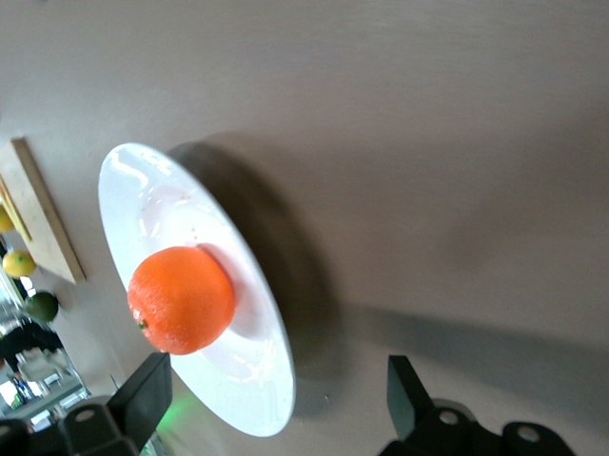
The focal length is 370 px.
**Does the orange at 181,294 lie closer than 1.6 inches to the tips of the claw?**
No.

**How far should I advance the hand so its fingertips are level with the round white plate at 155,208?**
12.7 centimeters.

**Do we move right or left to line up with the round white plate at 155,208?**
Left.

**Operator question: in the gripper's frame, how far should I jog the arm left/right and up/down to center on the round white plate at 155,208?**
Left by 10.4 centimeters, up by 6.2 centimeters.

